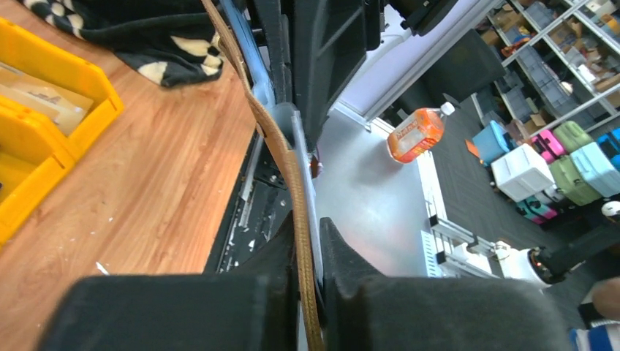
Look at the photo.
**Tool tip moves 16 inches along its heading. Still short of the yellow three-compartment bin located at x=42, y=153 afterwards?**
No

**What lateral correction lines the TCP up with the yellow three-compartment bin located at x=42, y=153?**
32.8 centimetres to the left or so.

